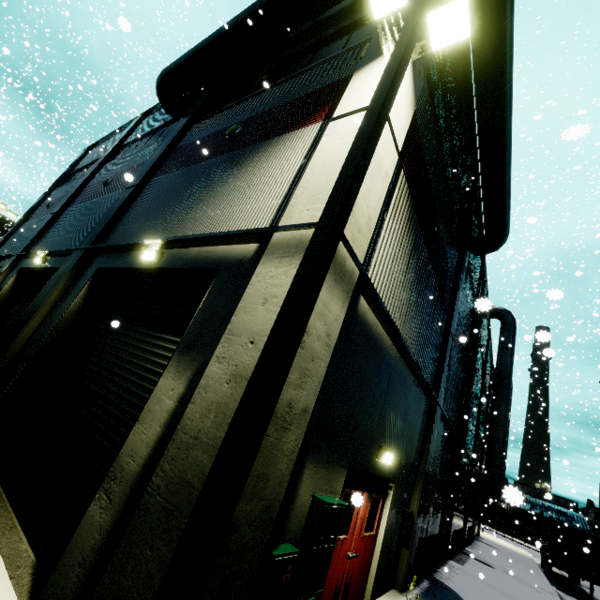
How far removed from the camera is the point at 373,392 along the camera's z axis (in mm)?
5672

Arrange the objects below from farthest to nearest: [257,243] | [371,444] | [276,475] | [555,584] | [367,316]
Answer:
[555,584], [371,444], [367,316], [257,243], [276,475]

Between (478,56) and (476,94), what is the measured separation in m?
1.10

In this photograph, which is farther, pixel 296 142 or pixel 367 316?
pixel 296 142

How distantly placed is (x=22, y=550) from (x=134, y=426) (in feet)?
7.68

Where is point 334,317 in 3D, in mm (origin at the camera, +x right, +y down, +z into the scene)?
(441, 224, 3867)

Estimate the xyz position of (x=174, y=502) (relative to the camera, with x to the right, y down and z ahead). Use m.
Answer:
(-1.15, 1.86, 2.76)

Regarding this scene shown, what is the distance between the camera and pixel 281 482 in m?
3.21

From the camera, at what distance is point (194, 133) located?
33.0 ft

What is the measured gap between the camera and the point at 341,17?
8742mm

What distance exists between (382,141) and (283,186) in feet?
5.70

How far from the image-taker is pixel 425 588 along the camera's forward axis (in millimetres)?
8625

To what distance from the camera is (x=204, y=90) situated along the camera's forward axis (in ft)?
39.0

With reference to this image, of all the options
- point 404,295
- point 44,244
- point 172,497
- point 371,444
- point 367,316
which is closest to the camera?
point 172,497

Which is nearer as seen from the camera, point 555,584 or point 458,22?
point 458,22

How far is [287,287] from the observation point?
353 cm

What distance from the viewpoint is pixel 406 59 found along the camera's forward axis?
357 centimetres

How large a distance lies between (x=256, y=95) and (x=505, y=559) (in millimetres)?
32323

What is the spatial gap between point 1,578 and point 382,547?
260 inches

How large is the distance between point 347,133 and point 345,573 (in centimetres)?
763

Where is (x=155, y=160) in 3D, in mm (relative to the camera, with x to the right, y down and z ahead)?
(-4772, -4586, 9883)

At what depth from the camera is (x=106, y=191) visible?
1206 centimetres

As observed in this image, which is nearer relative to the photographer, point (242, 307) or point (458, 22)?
point (242, 307)
